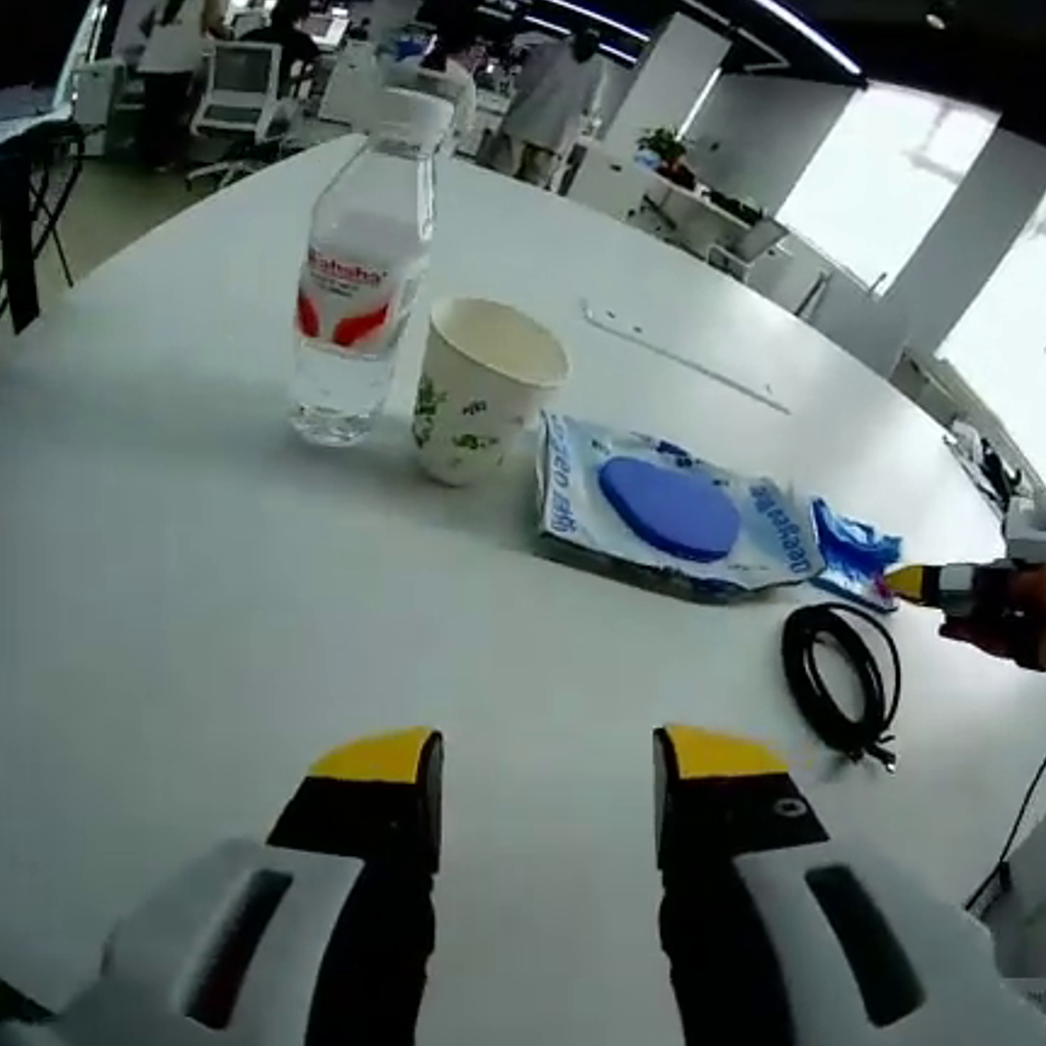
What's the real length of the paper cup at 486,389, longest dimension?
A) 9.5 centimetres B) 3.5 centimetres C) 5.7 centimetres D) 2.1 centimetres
A
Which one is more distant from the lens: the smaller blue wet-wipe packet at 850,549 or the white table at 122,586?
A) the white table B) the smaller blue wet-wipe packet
B
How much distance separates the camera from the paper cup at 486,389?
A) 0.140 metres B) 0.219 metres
B
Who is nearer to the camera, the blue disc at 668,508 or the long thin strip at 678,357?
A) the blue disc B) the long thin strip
A
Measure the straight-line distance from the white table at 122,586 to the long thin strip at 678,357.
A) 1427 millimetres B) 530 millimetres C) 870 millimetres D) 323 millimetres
B
